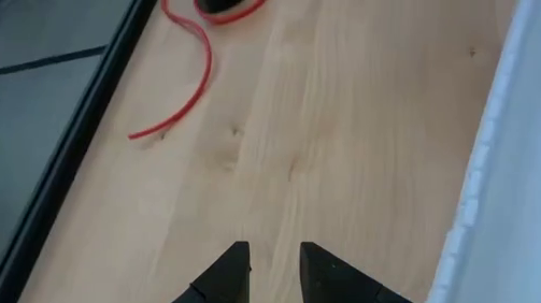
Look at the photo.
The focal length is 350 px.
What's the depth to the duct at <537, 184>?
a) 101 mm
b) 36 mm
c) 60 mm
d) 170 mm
d
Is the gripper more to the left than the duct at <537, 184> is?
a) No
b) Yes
b
